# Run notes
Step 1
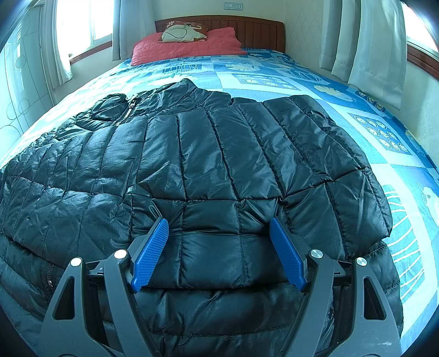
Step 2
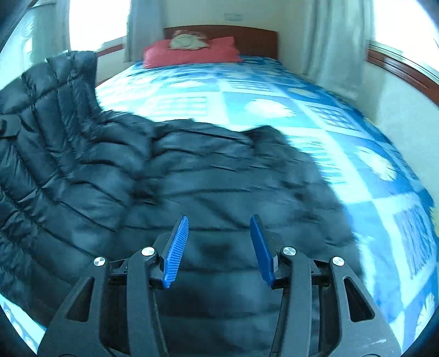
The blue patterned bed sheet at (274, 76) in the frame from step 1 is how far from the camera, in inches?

16.2 in, roughly.

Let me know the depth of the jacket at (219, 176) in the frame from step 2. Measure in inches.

The camera is 7.6 in from the jacket at (219, 176) in the frame from step 2.

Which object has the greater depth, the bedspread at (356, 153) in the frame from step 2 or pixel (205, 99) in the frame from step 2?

Pixel (205, 99) in the frame from step 2 sits farther back.

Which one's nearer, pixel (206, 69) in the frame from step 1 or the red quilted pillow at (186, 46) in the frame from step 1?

Pixel (206, 69) in the frame from step 1 is in front.

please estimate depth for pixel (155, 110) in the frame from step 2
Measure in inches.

Looks like 15.6 in.

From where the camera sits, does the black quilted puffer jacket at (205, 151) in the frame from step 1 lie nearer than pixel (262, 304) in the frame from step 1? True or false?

false

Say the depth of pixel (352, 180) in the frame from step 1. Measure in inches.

3.8 in, roughly.

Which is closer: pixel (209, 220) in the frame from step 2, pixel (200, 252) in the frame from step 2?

That would be pixel (200, 252) in the frame from step 2.

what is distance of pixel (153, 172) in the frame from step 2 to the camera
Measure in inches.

7.9 in or so.

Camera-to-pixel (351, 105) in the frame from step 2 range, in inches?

Somewhere near 19.4 in.

